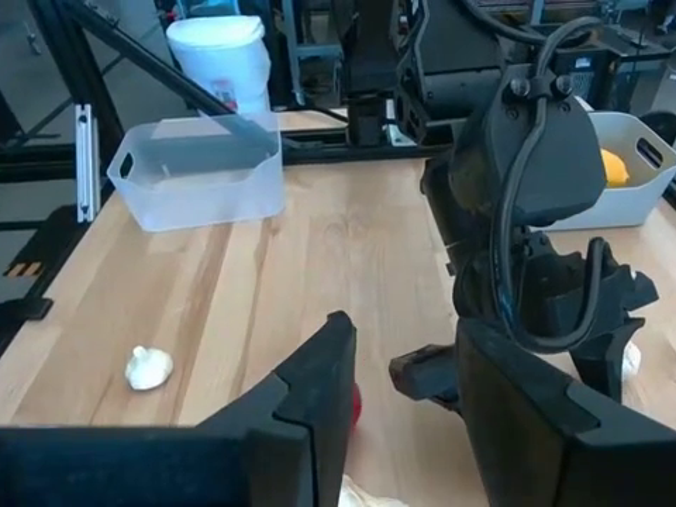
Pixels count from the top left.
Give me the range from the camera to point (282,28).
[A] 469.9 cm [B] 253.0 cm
B
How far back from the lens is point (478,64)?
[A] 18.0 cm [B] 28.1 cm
B
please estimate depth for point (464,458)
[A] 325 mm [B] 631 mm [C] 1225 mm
A
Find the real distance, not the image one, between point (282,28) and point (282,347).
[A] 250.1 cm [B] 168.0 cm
A
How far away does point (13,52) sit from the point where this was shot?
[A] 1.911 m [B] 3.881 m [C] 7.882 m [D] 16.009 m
B
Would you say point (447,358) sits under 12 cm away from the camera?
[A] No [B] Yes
A
